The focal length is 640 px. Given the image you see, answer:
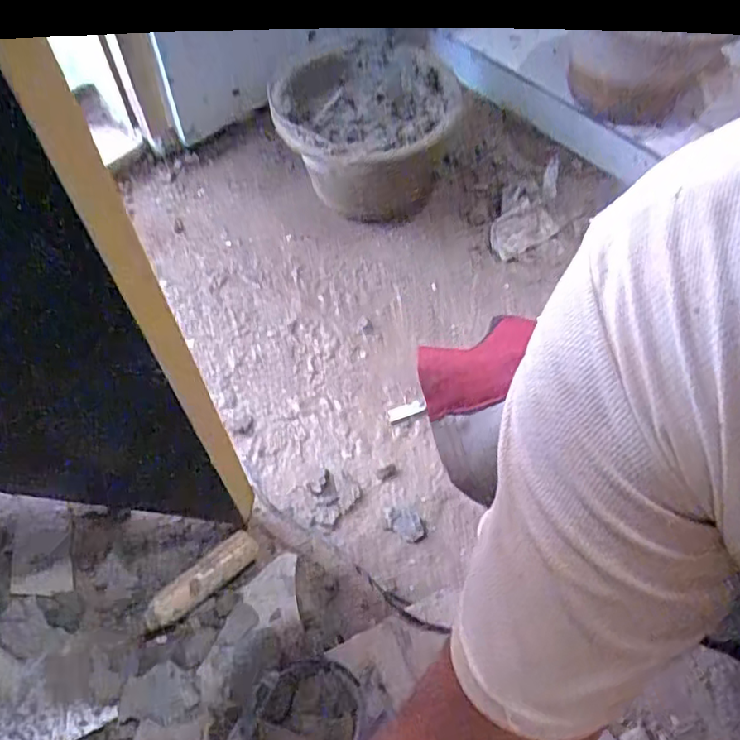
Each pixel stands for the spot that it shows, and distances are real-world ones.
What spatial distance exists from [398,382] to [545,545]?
552 millimetres

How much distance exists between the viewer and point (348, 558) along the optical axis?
0.690 meters

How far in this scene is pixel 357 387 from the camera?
81.4cm

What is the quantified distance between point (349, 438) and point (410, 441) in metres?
0.074

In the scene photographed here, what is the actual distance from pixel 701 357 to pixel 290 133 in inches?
31.60

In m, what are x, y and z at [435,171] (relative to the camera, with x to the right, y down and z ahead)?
(0.094, -0.284, 0.910)

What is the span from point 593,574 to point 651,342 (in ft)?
0.309

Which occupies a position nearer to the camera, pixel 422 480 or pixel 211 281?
pixel 422 480

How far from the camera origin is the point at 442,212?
38.24 inches

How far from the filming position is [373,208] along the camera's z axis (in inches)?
36.18

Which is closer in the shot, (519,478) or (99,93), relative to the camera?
(519,478)

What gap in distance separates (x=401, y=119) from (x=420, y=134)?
4.0cm

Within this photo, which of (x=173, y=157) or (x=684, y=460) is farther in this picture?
(x=173, y=157)

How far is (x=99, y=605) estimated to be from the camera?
66.0 cm

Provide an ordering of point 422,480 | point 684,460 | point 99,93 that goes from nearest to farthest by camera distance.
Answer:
1. point 684,460
2. point 422,480
3. point 99,93

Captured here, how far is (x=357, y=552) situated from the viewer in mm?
696

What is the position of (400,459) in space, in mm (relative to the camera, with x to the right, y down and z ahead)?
(36, 106, 748)

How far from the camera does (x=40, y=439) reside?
1.951 feet

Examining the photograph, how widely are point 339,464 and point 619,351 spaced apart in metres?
0.562

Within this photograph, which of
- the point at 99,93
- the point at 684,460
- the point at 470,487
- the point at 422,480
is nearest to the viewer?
the point at 684,460

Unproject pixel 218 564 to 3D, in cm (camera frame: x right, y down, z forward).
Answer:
(-15.6, 20.0, 65.3)

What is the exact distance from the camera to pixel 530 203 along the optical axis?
92.2cm

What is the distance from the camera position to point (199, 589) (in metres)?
0.641
